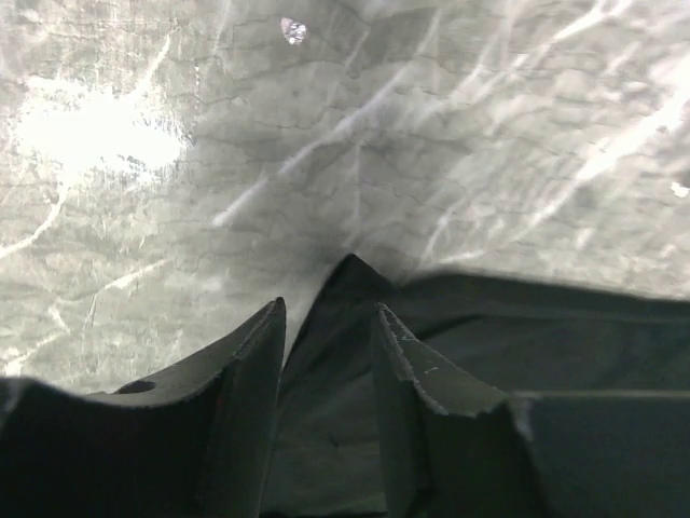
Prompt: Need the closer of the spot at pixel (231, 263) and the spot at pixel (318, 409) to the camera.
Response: The spot at pixel (231, 263), I think.

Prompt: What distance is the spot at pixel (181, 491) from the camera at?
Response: 64 mm, roughly.

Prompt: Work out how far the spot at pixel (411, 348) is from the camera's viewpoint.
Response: Close to 100 mm.

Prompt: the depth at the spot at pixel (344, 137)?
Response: Looks like 138 mm.

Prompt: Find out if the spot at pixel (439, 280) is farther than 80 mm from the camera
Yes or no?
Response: yes

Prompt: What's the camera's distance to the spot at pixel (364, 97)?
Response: It's about 132 mm away.

